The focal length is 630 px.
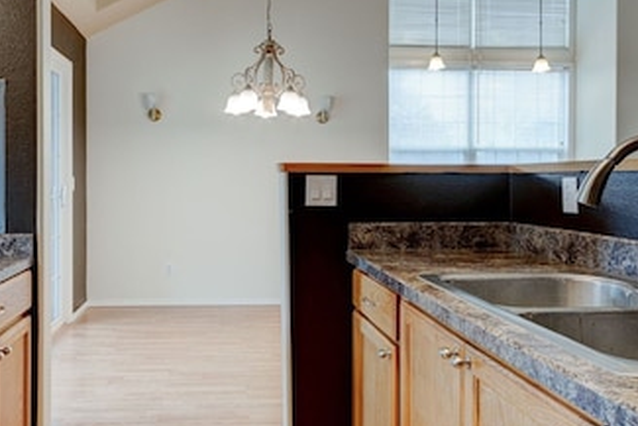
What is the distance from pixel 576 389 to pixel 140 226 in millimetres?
5069

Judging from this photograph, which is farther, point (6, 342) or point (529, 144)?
point (529, 144)

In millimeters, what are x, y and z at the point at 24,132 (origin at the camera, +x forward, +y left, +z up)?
(2176, 1060, 290)

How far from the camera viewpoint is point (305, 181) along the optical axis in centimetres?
227

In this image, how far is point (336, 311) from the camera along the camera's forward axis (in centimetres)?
234

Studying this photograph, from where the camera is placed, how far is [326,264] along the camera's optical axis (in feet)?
7.60

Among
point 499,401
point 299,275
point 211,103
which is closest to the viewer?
point 499,401

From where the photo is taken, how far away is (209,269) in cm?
566

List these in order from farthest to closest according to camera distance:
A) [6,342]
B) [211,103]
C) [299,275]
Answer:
1. [211,103]
2. [299,275]
3. [6,342]

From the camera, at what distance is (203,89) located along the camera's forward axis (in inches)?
218

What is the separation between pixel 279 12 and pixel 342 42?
2.05 feet

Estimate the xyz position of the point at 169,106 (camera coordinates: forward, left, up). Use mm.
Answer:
(5487, 1341, 952)

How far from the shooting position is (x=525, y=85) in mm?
6405

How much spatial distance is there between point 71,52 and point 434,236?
3785mm

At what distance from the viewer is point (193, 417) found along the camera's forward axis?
9.88 ft

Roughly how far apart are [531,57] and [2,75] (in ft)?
17.8

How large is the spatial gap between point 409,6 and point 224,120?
223 cm

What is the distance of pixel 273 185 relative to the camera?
5.68 metres

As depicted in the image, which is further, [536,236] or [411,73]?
[411,73]

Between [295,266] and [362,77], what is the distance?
3677 millimetres

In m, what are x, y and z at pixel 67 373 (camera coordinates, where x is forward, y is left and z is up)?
(3.62, 1.47, -0.94)

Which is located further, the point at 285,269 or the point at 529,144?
the point at 529,144

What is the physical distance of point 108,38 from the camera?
5353 millimetres
